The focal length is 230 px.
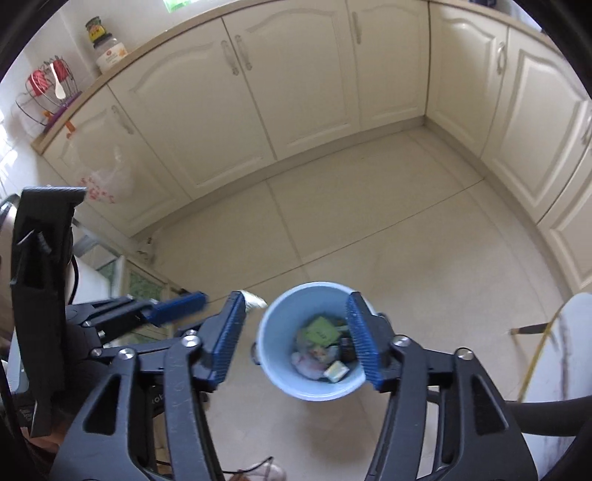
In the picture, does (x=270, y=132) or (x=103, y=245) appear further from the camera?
(x=270, y=132)

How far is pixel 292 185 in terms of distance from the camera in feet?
3.10

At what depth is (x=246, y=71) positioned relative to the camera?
1.889ft

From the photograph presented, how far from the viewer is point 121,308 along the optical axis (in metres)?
0.12

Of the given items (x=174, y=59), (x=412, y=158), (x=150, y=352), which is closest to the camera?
(x=150, y=352)

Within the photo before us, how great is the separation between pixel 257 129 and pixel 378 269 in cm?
64.8

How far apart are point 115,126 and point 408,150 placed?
1.22 meters

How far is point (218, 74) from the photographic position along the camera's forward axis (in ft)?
1.80

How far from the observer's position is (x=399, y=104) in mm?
844

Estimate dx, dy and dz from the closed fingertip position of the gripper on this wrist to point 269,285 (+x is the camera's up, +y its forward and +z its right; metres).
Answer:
(-0.118, 0.610, -0.081)

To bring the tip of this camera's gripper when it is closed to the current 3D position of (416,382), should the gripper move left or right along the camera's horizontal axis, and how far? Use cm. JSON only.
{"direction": "right", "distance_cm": 4.0}

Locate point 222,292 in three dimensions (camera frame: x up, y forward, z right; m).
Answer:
(-0.192, 0.759, -0.249)

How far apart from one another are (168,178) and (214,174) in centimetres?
19.4

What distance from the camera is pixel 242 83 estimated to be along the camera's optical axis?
1.991ft

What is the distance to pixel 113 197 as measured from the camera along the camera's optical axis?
26.25 inches

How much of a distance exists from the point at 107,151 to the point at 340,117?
3.024 ft

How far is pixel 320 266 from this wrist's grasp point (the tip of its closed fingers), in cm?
61.4

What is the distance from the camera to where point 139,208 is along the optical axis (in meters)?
0.83

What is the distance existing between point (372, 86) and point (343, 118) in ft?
0.64

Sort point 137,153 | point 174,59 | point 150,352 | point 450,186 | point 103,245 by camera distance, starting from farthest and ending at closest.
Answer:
point 450,186, point 137,153, point 103,245, point 174,59, point 150,352

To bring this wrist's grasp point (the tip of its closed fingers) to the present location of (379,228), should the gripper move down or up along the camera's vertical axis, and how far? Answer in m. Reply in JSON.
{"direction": "up", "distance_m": 0.070}

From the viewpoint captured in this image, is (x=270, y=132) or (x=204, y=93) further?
(x=270, y=132)

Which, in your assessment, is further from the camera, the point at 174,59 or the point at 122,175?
the point at 122,175

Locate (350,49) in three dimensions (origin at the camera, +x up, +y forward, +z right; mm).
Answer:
(668, 583, 203)

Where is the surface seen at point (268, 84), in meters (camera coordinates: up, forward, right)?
(0.512, 0.637, -0.082)

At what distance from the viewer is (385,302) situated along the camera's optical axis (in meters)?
0.63

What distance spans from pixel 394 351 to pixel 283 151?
92.0cm
